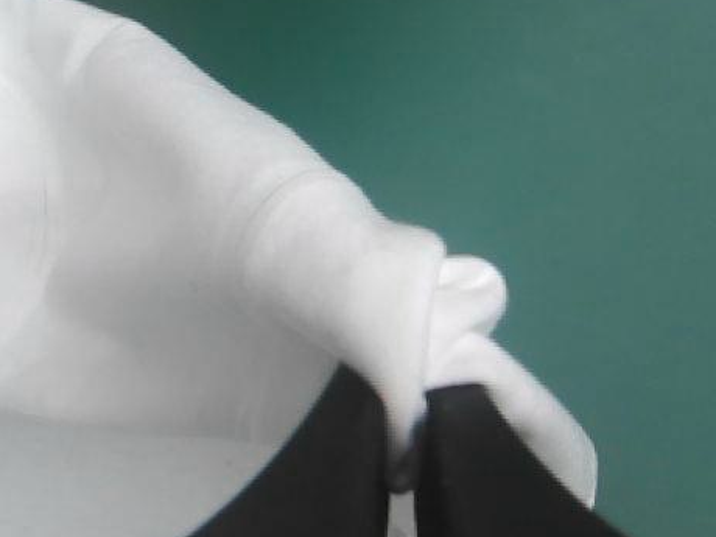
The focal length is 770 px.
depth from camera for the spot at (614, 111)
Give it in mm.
About 337 millimeters.
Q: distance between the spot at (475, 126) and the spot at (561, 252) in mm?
About 67 millimeters.
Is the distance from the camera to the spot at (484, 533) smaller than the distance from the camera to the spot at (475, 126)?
Yes.
